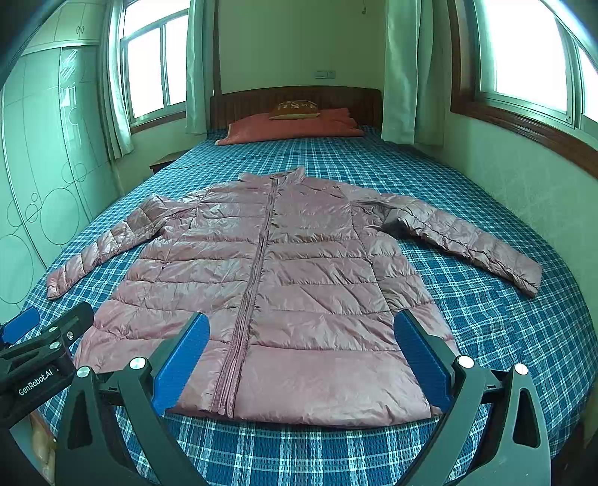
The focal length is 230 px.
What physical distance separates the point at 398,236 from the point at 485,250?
0.19 meters

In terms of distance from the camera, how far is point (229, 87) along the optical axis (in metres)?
1.54

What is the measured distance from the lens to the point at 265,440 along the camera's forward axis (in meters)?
0.15

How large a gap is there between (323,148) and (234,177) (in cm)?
53.9

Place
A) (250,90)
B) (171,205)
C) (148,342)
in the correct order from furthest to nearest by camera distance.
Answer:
(250,90)
(171,205)
(148,342)

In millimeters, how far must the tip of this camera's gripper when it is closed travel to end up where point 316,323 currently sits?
115

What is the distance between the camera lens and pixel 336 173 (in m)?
0.74

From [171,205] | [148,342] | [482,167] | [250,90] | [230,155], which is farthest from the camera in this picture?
[250,90]

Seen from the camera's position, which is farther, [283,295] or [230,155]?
[230,155]

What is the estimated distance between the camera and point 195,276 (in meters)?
0.30

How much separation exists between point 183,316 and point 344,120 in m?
1.61

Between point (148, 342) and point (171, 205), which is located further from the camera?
point (171, 205)

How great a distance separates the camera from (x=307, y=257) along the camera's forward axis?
0.33m

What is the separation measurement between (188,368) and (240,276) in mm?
223

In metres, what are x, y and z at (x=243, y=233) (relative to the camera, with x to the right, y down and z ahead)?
(-0.100, -0.030, 0.385)

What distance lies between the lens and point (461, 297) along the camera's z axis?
285mm

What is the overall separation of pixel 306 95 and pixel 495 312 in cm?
188.0

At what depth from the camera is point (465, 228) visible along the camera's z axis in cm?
41.2

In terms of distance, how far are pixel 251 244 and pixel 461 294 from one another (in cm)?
33.9

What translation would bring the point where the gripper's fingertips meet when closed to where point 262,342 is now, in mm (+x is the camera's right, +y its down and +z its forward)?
(-41, 54, 88)

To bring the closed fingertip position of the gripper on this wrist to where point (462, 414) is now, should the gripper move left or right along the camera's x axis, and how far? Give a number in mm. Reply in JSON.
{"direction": "right", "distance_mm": 42}

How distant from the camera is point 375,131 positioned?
1570 millimetres

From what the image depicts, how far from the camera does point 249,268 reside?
31.2cm

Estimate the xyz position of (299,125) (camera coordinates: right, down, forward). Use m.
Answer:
(-0.015, -0.830, 1.367)

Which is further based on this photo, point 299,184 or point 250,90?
point 250,90

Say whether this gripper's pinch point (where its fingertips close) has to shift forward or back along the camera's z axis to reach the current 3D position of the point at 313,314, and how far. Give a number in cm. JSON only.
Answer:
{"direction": "forward", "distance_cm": 11.7}

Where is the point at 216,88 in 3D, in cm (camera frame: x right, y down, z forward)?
(-73.2, -138.2, 151.5)
